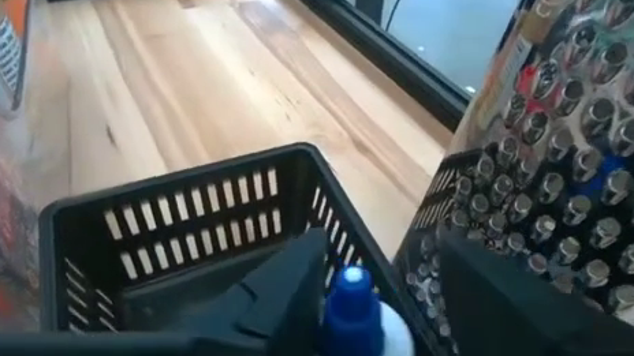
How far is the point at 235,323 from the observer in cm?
6.3

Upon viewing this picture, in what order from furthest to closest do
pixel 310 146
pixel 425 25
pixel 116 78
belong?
pixel 425 25
pixel 116 78
pixel 310 146

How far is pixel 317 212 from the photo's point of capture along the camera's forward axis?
207 millimetres

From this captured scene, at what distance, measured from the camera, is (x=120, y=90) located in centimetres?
32.3

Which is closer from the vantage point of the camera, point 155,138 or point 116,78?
point 155,138

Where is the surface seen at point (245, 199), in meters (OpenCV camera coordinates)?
(-0.036, 0.011, 0.230)

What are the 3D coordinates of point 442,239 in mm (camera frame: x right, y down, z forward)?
(30, 15, 106)

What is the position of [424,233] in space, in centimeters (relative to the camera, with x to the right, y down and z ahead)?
(3.7, 1.9, 14.9)

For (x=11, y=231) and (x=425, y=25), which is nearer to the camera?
(x=11, y=231)

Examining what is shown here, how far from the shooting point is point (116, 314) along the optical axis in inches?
7.94

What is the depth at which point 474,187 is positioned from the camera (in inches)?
4.87

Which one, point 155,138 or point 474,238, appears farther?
point 155,138

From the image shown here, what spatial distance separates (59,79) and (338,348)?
291 mm

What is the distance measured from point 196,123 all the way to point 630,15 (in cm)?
26.3

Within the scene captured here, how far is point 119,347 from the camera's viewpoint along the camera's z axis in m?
0.036

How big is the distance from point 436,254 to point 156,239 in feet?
0.410

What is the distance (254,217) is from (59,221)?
0.263 feet

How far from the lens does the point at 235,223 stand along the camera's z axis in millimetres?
233

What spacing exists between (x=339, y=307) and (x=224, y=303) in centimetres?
2.6

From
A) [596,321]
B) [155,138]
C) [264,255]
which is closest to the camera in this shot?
[596,321]

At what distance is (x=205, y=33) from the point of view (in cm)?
38.4

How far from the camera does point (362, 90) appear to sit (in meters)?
0.336

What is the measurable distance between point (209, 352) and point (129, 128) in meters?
0.281
